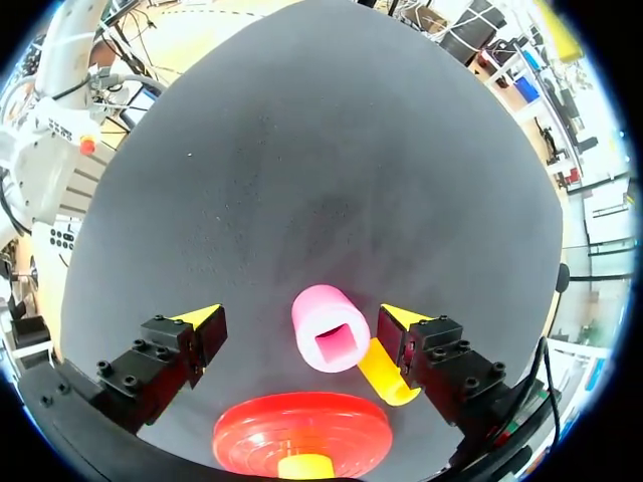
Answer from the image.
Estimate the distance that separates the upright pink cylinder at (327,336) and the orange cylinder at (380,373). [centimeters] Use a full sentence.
From the upright pink cylinder at (327,336) to the orange cylinder at (380,373) it is 4.9cm.

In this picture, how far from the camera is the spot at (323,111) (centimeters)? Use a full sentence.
The spot at (323,111) has a depth from the camera of 14.8cm.

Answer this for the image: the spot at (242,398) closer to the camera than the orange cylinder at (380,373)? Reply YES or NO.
NO

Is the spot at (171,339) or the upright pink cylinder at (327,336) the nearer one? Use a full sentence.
Of the spot at (171,339) and the upright pink cylinder at (327,336), the lower depth value goes to the spot at (171,339).

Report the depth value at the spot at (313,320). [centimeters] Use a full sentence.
From the viewpoint of this photo, the spot at (313,320) is 8.6cm away.

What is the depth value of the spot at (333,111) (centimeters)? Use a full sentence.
The camera is separated from the spot at (333,111) by 14.9cm.

